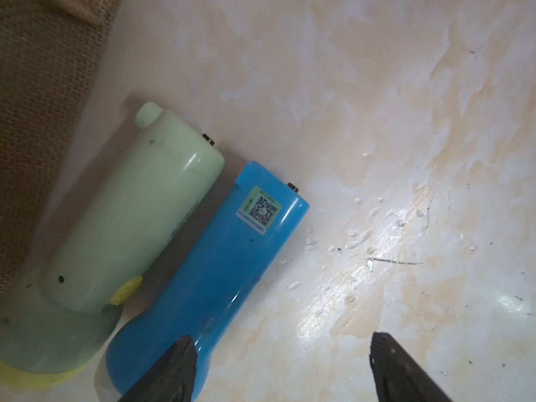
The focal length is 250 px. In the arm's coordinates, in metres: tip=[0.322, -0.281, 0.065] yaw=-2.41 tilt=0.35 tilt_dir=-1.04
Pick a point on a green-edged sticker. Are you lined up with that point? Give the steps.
Green-edged sticker: at (259, 209)
Where the gripper would land: (274, 291)
Error right in the picture ≈ -0.008 m
Error up in the picture ≈ 0.049 m
Picture right, in the arm's axes = (cos(yaw), sin(yaw)) = (cos(-2.41), sin(-2.41)) = (-0.744, -0.668)
Picture up, in the arm's axes = (-sin(yaw), cos(yaw)) = (0.668, -0.744)
Move = error right × picture right + error up × picture up = -0.008 × (-0.744, -0.668) + 0.049 × (0.668, -0.744) = (0.039, -0.031) m
Target = tip + move = (0.322, -0.281) + (0.039, -0.031) = (0.361, -0.312) m
Distance to move = √(0.039² + (-0.031)²) = 0.050 m
Lined up (within 0.02 m)? 0.050 ≥ 0.02, so no
